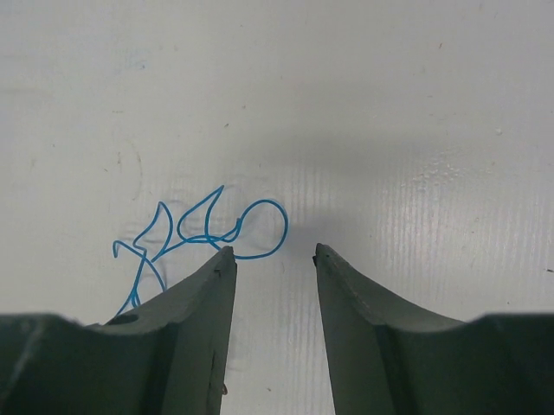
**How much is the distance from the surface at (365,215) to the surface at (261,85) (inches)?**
Looks like 4.3 in.

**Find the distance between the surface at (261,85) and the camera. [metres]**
0.221 m, roughly.

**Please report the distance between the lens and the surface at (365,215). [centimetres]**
Maybe 20.9 cm.

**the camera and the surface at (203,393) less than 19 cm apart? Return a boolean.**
true

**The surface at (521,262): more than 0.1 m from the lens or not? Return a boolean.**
true

